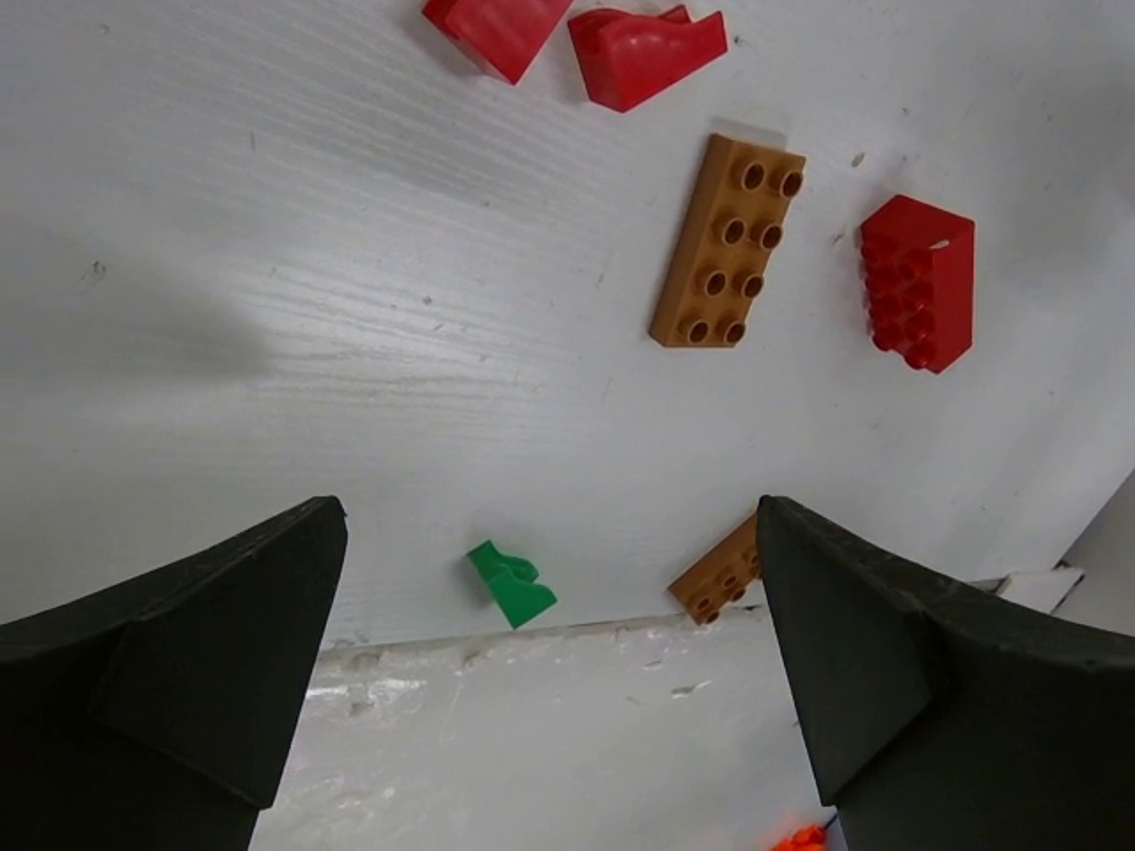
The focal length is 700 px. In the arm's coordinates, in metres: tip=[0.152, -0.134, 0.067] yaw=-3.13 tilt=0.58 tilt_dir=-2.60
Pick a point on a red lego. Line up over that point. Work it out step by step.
Red lego: pixel (632, 57)
Where the gripper would land: (439, 381)
Error right in the image ≈ 0.049 m
Error up in the image ≈ 0.079 m
Image right, in the arm's axes = (cos(yaw), sin(yaw)) = (cos(-3.13), sin(-3.13)) = (-1.000, -0.012)
Image up, in the arm's axes = (-sin(yaw), cos(yaw)) = (0.012, -1.000)
Move = error right × image right + error up × image up = 0.049 × (-1.000, -0.012) + 0.079 × (0.012, -1.000) = (-0.048, -0.080) m
Target = tip + move = (0.152, -0.134) + (-0.048, -0.080) = (0.104, -0.214) m
Length of the move = √((-0.048)² + (-0.080)²) = 0.093 m
Lined up before moving (within 0.02 m)? 0.093 ≥ 0.02, so no
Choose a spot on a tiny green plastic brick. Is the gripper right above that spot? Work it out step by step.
Tiny green plastic brick: pixel (509, 577)
Where the gripper would land: (439, 381)
Error right in the image ≈ 0.012 m
Error up in the image ≈ -0.076 m
Image right, in the arm's axes = (cos(yaw), sin(yaw)) = (cos(-3.13), sin(-3.13)) = (-1.000, -0.012)
Image up, in the arm's axes = (-sin(yaw), cos(yaw)) = (0.012, -1.000)
Move = error right × image right + error up × image up = 0.012 × (-1.000, -0.012) + (-0.076) × (0.012, -1.000) = (-0.013, 0.076) m
Target = tip + move = (0.152, -0.134) + (-0.013, 0.076) = (0.139, -0.058) m
Length of the move = √((-0.013)² + 0.076²) = 0.077 m
Lined up (within 0.02 m)? 0.077 ≥ 0.02, so no
